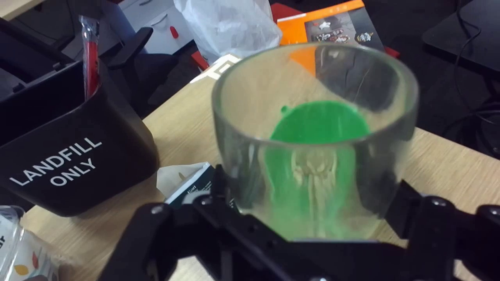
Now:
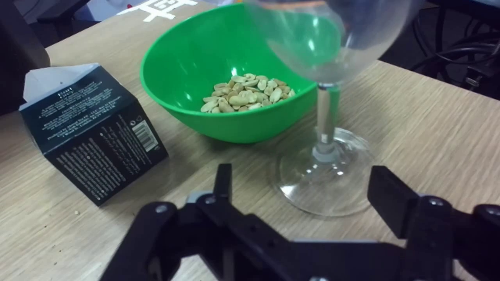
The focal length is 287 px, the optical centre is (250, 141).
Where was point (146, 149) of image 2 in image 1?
hidden
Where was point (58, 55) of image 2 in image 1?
[154, 128]
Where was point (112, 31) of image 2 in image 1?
[191, 101]
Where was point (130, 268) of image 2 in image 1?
on the gripper
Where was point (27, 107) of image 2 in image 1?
[170, 203]
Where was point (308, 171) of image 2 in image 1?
hidden
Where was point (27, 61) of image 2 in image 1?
[146, 149]
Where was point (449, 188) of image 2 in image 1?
hidden
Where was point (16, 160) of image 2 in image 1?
hidden
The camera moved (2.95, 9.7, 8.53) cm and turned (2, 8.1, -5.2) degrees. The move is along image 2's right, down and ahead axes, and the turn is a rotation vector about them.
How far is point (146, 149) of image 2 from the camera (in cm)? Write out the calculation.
Match in image 1: hidden, so can't triangulate
Depth by eye: about 23.2 cm
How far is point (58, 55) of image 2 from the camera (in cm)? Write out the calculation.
Match in image 1: (154, 128)
Lens distortion: small
Without the rotation = (154, 128) rotated by (-2, -8.1, 5.2) degrees = (108, 126)
Disparity in y = 126 - 55 = 71 px
Pixels from centre = 126 - 141 = -15 px
Depth = (focal length * move down - pixels from centre * move ahead) / disparity = (287 * 9.7 - (-15) * 8.53) / 71 = (2783.9 - (-127.95)) / 71 = 2911.85 / 71 = 41.0 cm
